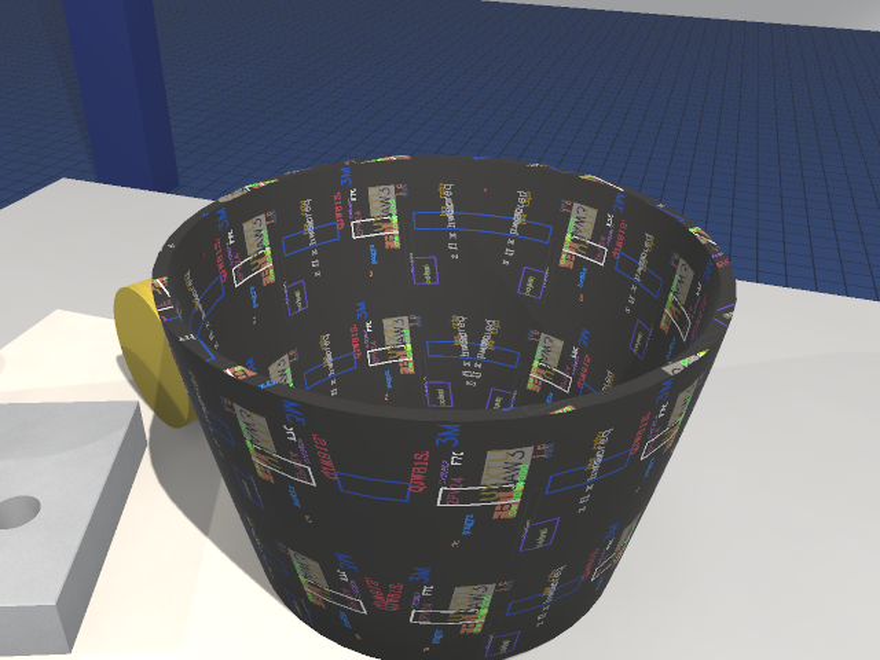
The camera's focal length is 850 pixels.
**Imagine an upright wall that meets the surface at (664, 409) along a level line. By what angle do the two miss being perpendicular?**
about 82 degrees

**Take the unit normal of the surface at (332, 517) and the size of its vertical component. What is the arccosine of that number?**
about 80 degrees

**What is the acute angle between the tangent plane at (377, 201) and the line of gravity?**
about 9 degrees

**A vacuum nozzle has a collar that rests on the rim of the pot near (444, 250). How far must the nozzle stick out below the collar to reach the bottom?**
about 111 millimetres

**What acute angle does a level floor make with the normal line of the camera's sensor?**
about 31 degrees

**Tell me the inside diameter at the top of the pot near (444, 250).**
about 171 millimetres

